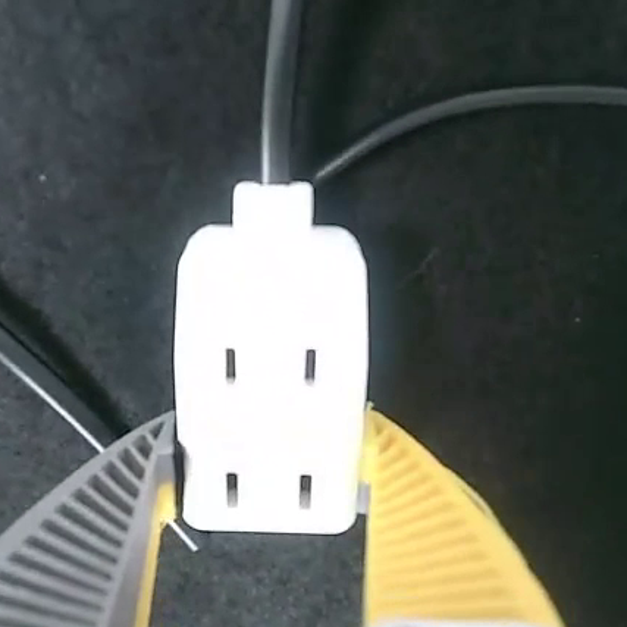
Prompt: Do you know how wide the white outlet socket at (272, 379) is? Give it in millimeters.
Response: Close to 29 millimeters.

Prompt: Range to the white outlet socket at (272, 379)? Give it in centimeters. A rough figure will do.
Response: Estimated at 10 centimeters.

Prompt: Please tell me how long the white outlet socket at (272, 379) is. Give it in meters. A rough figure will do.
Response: Estimated 0.05 meters.

